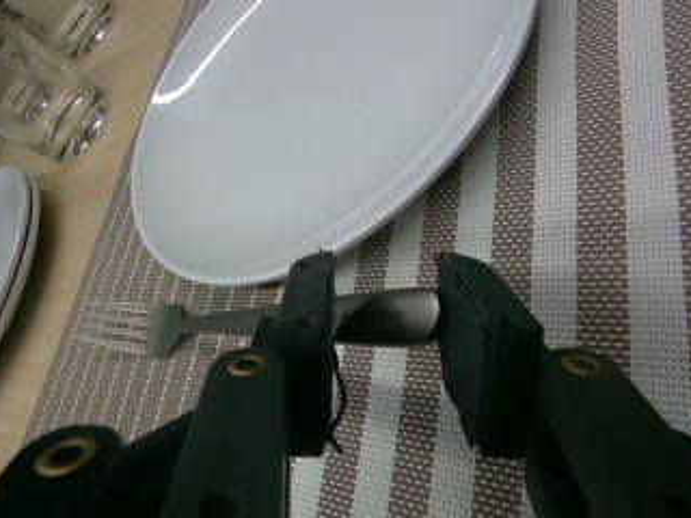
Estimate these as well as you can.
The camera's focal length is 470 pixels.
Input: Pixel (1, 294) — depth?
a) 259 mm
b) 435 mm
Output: a
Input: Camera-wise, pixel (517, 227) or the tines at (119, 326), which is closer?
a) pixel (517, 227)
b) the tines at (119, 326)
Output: a
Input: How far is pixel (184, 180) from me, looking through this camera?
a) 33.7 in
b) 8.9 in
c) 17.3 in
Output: b
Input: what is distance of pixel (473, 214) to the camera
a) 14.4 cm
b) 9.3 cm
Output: a
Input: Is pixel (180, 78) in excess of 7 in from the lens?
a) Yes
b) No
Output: a
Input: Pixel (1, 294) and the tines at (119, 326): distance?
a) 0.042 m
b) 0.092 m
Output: b
